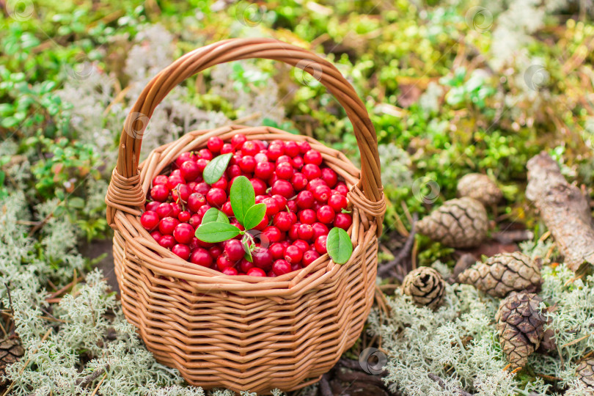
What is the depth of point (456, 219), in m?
0.598
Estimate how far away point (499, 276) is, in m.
0.547
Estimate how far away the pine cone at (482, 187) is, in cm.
62.6
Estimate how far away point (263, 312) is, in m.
0.488
